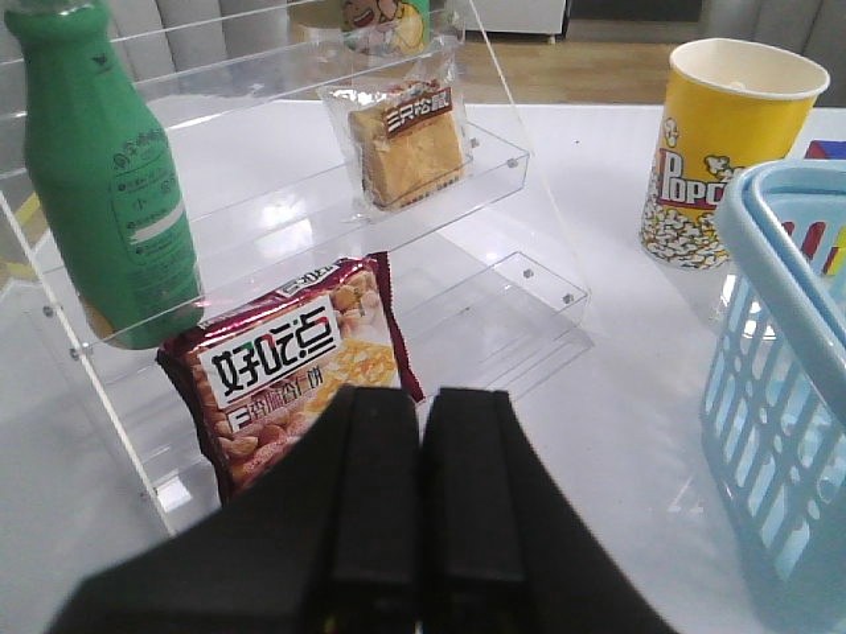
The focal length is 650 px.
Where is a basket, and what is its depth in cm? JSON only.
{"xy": [773, 402], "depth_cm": 35.2}
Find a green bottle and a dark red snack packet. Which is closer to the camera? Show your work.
Green bottle: pixel (98, 159), depth ≈ 29.9 cm
Dark red snack packet: pixel (259, 369), depth ≈ 35.8 cm
Compare the depths: 29.9 < 35.8
Closer to the camera: green bottle
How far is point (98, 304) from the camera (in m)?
0.349
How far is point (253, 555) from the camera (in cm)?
6.8
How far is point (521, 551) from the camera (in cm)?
7.4
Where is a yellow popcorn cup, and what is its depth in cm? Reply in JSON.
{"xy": [742, 98], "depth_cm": 48.8}
